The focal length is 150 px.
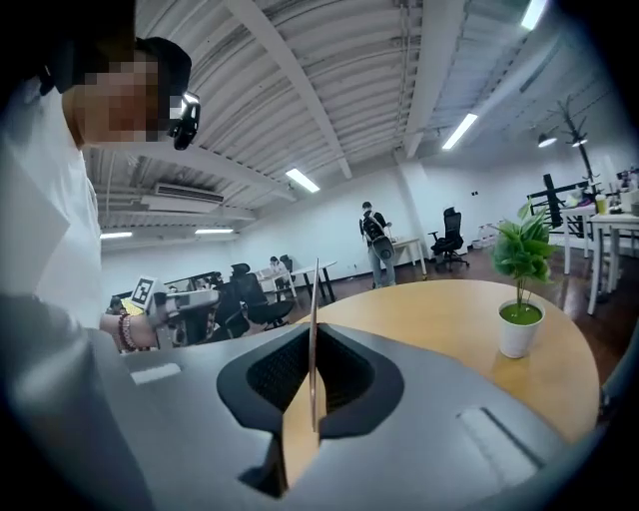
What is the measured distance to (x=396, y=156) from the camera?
11.130 feet

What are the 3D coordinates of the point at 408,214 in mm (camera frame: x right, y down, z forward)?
(2492, -1003, 3633)

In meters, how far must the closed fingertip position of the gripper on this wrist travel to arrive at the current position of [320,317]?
0.707

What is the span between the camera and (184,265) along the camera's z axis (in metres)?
4.311

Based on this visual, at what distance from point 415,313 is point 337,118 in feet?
9.772

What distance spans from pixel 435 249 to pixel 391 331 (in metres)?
3.267

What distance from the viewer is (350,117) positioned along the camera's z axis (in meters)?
2.092

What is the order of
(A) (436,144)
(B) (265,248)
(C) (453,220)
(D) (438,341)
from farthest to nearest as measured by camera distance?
(B) (265,248), (A) (436,144), (C) (453,220), (D) (438,341)

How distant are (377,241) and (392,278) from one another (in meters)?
0.842

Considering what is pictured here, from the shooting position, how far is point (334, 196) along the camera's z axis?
4.295m

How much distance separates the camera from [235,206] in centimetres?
442.3

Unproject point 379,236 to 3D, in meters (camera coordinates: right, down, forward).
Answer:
(1.094, -0.262, 2.475)

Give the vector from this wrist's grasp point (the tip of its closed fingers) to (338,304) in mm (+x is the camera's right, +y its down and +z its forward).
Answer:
(139, 263, 743)

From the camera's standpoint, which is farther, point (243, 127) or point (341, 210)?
point (341, 210)

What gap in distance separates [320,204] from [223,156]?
2.932 meters

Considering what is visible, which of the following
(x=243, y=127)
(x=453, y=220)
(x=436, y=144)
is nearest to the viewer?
(x=243, y=127)

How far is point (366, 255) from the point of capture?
413.7 centimetres

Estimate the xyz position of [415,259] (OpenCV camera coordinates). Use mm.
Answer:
(2679, 237, 3629)

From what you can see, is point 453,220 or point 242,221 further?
point 242,221

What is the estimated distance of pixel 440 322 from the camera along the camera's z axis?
15.57 inches

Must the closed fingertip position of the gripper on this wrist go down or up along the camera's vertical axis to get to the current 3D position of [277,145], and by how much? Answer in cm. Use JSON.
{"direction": "up", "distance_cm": 202.7}

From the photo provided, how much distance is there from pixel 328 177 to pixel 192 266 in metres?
5.666

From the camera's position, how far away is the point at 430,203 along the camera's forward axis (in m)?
3.214

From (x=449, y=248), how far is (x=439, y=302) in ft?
9.810

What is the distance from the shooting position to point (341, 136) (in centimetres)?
258.5

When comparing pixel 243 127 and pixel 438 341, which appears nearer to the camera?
pixel 438 341

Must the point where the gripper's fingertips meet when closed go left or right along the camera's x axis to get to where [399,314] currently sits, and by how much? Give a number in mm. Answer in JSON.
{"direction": "right", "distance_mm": 355}
